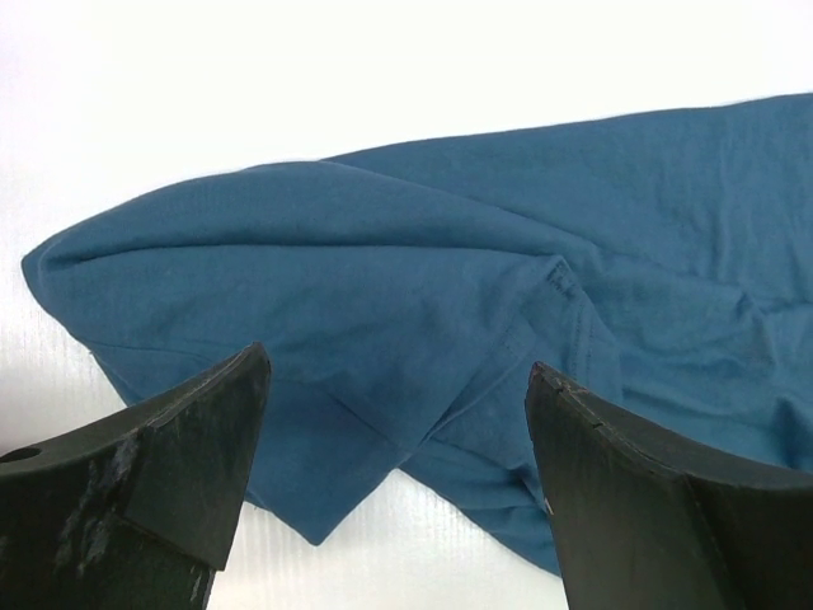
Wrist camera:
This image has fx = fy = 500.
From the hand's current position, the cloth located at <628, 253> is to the right.
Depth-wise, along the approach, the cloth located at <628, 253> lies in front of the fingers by 105mm.
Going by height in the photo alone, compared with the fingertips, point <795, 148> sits higher.
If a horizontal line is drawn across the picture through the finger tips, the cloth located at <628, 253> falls above it.
